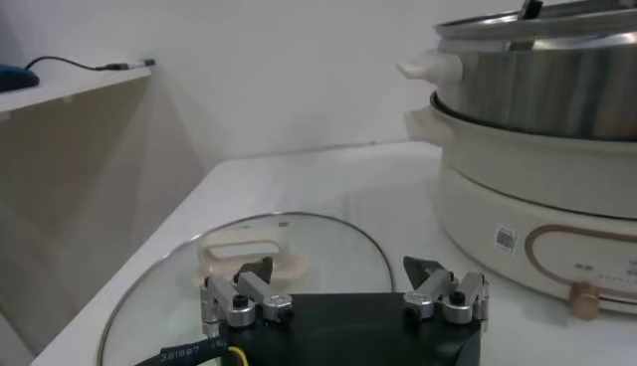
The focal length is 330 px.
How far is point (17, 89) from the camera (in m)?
0.44
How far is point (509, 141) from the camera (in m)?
0.24
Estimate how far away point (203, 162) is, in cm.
72.0
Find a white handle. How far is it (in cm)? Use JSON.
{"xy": [428, 129], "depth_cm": 31.7}
